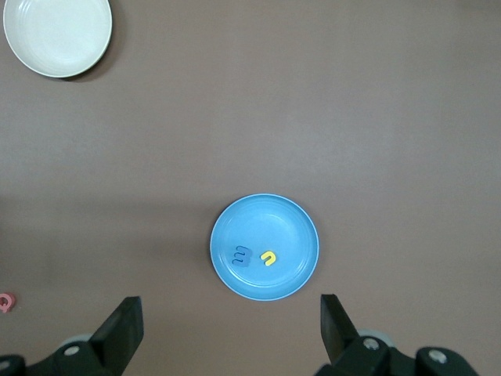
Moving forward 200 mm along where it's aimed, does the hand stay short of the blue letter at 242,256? yep
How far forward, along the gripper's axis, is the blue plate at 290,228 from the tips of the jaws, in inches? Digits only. 15.4
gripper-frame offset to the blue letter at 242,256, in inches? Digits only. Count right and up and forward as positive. (-0.2, -4.4, +15.4)
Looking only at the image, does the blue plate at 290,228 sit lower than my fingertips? nope
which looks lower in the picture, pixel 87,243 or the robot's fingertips the robot's fingertips
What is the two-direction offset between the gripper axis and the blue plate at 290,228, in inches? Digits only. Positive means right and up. (+3.3, -2.3)
